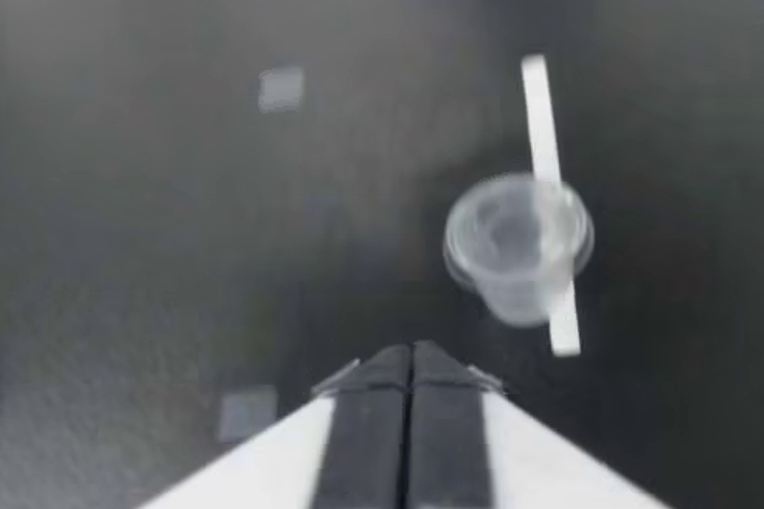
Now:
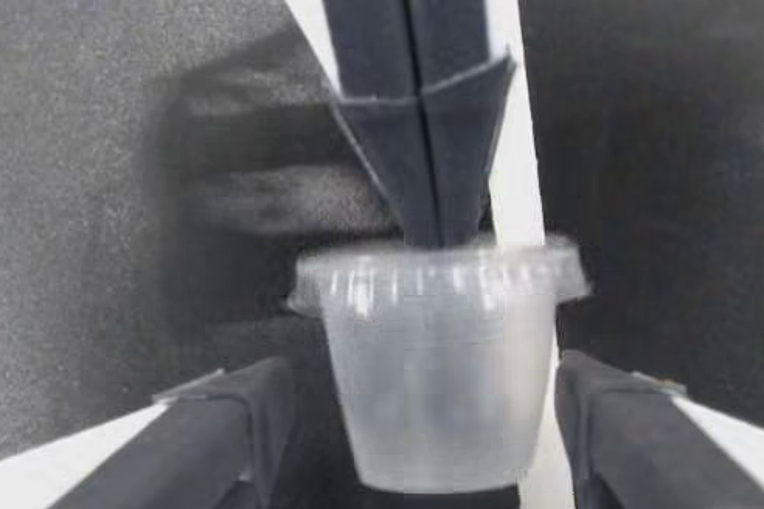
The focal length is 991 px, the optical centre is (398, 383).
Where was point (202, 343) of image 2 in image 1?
[382, 273]
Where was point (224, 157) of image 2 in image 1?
[394, 193]
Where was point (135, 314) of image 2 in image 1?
[347, 262]
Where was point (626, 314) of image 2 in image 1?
[604, 251]
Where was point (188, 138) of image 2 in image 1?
[375, 185]
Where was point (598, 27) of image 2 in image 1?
[592, 128]
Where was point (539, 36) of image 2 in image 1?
[561, 134]
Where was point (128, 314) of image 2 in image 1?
[342, 262]
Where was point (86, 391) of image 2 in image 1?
[320, 296]
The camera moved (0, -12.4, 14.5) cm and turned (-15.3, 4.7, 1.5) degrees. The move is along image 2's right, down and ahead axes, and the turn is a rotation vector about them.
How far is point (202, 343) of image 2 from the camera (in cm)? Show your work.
Same point in image 1: (382, 273)
Lens distortion: small
With the camera's turn undone = (382, 273) rotated by (15.3, -4.7, -1.5) degrees = (289, -10)
Disparity in y = -10 − 343 = -353 px
Pixels from centre = -10 − 383 = -393 px
Depth = (focal length × move down − pixels from centre × move ahead) / disparity = (991 × (-12.4) − (-393) × 14.5) / (-353) = (-12288.4 − (-5698.5)) / (-353) = -6589.9 / (-353) = 18.7 cm
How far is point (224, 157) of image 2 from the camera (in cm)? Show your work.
Same point in image 1: (394, 193)
Lens distortion: small
With the camera's turn undone = (394, 193) rotated by (15.3, -4.7, -1.5) degrees = (299, -104)
Disparity in y = -104 − 157 = -261 px
Pixels from centre = -104 − 383 = -487 px
Depth = (focal length × move down − pixels from centre × move ahead) / disparity = (991 × (-12.4) − (-487) × 14.5) / (-261) = (-12288.4 − (-7061.5)) / (-261) = -5226.9 / (-261) = 20.0 cm
